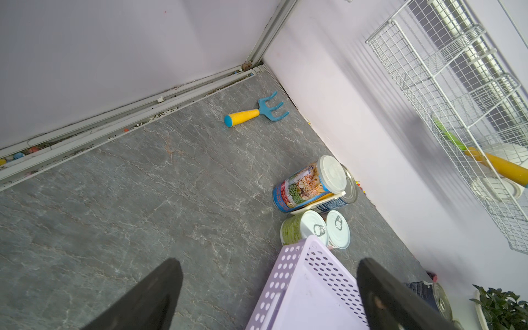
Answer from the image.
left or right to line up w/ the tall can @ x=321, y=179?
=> right
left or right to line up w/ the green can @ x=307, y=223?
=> right
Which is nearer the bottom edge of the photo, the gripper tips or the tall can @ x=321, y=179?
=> the gripper tips
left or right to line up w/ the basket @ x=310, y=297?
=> right
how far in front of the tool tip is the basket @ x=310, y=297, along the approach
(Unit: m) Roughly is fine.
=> 0.14 m
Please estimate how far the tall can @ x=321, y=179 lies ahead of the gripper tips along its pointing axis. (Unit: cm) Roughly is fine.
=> 20 cm
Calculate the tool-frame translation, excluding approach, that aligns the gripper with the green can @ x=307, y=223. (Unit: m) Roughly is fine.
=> 0.08 m right, 0.18 m down
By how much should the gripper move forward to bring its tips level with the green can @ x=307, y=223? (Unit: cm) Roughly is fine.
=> 21 cm
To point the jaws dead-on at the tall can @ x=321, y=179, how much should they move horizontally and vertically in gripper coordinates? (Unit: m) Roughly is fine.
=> 0.09 m right, 0.08 m down
